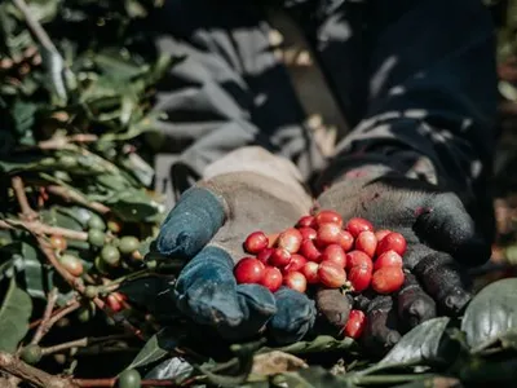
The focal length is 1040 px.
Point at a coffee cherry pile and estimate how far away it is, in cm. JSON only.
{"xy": [326, 258], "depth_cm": 59.1}
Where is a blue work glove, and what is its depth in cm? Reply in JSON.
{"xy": [221, 241], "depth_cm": 59.5}
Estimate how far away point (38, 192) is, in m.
0.668
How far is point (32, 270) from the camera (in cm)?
62.6
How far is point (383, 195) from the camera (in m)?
0.633
